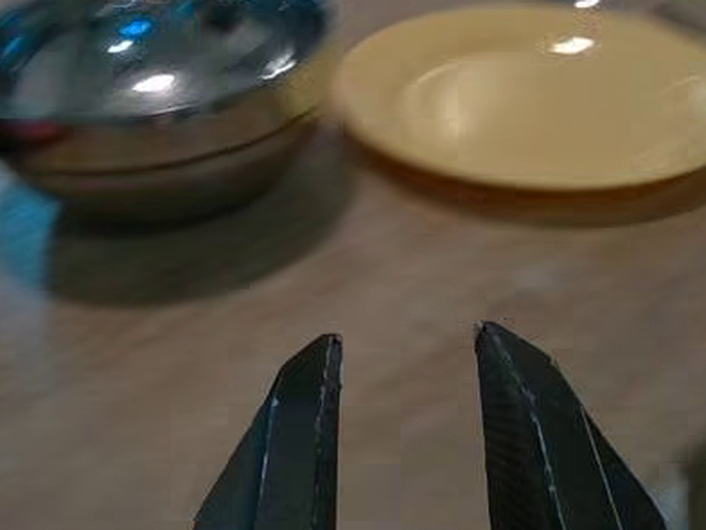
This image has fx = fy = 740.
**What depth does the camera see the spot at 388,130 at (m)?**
0.33

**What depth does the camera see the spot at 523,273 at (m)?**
0.26

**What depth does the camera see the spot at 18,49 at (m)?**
0.30

